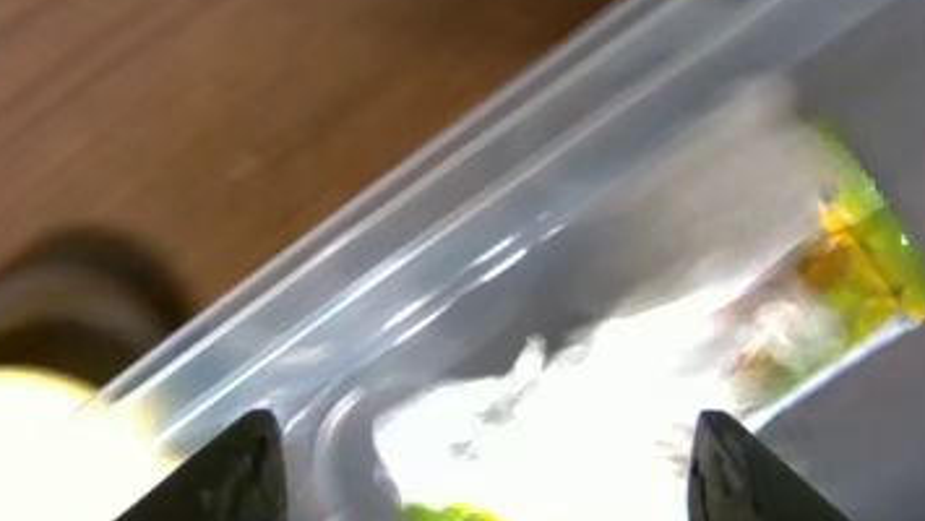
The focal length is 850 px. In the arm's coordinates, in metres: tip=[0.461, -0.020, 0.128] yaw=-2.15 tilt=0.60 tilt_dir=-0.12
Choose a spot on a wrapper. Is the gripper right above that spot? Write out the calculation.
Wrapper: pixel (655, 402)
Where the gripper would land: (623, 365)
Error right in the picture ≈ 0.008 m
Error up in the picture ≈ -0.008 m
Picture right, in the arm's axes = (cos(yaw), sin(yaw)) = (cos(-2.15), sin(-2.15)) = (-0.547, -0.837)
Picture up, in the arm's axes = (-sin(yaw), cos(yaw)) = (0.837, -0.547)
Move = error right * picture right + error up * picture up = 0.008 * (-0.547, -0.837) + (-0.008) * (0.837, -0.547) = (-0.011, -0.002) m
Target = tip + move = (0.461, -0.020) + (-0.011, -0.002) = (0.450, -0.022) m
Length of the move = sqrt((-0.011)^2 + (-0.002)^2) = 0.011 m
Lined up (within 0.02 m)? 0.011 < 0.02, so yes
